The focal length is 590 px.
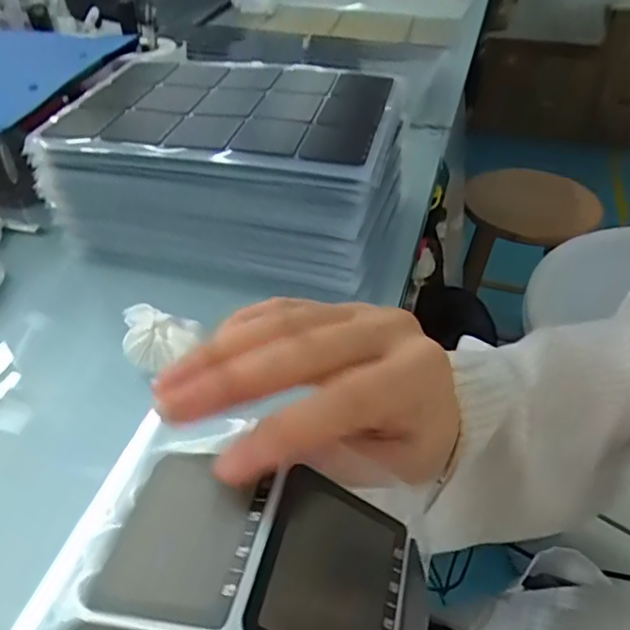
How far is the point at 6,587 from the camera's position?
1.835ft

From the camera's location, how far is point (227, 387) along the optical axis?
0.191m

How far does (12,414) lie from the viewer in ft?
1.855

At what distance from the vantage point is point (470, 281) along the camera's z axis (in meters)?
1.398

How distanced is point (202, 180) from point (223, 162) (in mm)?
22

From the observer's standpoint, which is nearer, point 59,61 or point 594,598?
point 594,598

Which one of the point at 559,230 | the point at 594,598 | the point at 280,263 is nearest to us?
the point at 594,598

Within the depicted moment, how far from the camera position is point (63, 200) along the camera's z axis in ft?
1.658

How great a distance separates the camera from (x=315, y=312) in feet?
0.757

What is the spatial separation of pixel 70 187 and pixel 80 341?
157 millimetres

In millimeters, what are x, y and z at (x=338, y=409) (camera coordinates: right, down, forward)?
(8, 32, 196)

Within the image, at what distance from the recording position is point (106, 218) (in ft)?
1.608

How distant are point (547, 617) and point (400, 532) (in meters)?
0.239

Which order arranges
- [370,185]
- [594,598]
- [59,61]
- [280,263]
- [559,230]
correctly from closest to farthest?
[594,598], [370,185], [280,263], [59,61], [559,230]

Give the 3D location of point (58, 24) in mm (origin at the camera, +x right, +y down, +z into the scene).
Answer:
(-383, -434, 878)

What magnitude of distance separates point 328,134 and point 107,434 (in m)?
0.375

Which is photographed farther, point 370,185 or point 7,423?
point 7,423

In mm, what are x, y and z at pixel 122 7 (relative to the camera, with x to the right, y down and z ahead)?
(-235, -377, 718)

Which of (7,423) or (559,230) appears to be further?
(559,230)

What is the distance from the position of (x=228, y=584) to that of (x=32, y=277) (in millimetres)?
442

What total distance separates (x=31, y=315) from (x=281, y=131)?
287 millimetres

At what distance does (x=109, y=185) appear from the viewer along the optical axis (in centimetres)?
47.0

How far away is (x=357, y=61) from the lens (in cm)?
82.2
